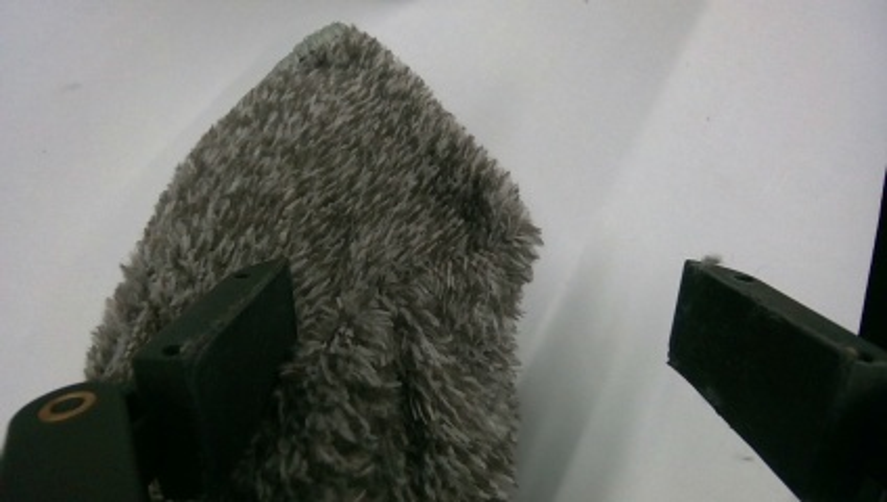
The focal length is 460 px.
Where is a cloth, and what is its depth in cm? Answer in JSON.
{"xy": [346, 262], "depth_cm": 11.8}
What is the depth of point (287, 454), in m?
0.07
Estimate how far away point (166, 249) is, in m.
0.10
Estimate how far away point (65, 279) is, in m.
0.13
